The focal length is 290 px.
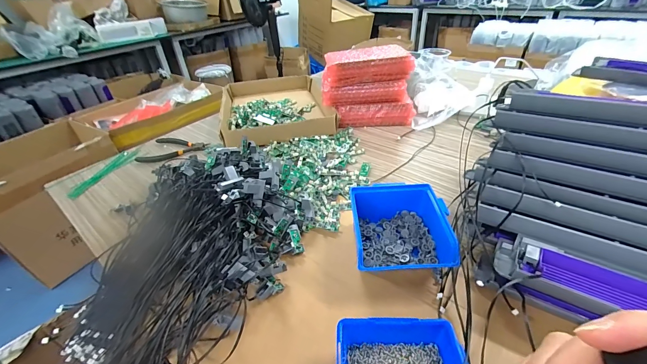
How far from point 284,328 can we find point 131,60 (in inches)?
103.68

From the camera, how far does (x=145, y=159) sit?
643 mm

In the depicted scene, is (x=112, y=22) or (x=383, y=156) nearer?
(x=383, y=156)

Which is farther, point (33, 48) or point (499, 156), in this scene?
point (33, 48)

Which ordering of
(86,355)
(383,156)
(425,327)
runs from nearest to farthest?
(425,327)
(86,355)
(383,156)

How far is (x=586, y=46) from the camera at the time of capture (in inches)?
29.52

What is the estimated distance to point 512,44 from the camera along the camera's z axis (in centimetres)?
234.0

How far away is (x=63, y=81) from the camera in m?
1.722

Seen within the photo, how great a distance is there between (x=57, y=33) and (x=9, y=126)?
3.345 feet

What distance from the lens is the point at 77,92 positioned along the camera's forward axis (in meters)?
1.579

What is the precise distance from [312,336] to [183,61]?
263.3cm

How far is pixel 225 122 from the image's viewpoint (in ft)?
2.466

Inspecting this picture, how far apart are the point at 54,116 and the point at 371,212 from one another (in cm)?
175.9

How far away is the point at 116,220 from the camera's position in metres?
0.530

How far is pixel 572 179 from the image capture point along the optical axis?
15.02 inches

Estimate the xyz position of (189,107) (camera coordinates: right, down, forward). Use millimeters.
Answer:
(-730, -404, 1602)

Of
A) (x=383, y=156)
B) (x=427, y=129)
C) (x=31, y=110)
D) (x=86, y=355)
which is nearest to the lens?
(x=86, y=355)

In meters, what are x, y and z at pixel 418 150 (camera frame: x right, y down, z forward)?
(0.209, -0.069, 0.644)

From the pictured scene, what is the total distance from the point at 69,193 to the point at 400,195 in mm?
625

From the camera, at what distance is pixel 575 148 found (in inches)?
14.43

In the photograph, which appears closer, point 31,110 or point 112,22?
point 31,110

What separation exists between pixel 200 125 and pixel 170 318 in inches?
23.36

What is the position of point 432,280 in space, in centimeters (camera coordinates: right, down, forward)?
(13.8, 12.4, 37.0)
